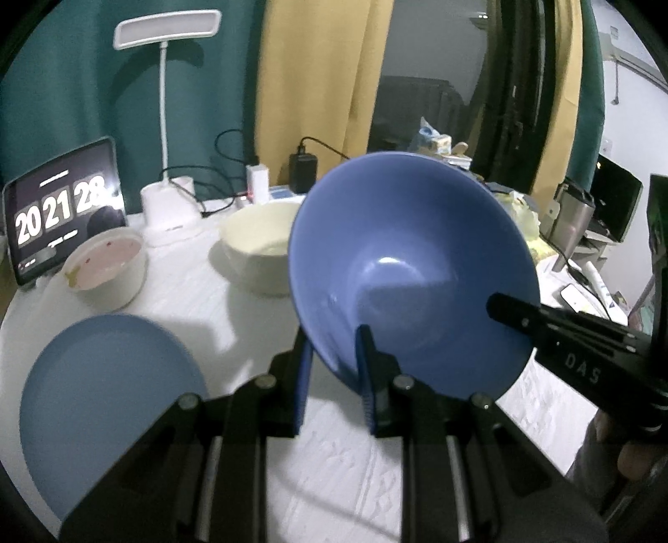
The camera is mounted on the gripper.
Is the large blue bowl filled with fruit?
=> No, the large blue bowl is empty.
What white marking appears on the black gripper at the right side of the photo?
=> The letters "DAS"
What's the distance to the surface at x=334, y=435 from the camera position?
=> The camera is separated from the surface at x=334, y=435 by 15.7 cm.
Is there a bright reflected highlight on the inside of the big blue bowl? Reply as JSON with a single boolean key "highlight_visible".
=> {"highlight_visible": true}
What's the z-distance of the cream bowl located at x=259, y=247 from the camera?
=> The estimated depth of the cream bowl located at x=259, y=247 from the camera is 30.6 cm.
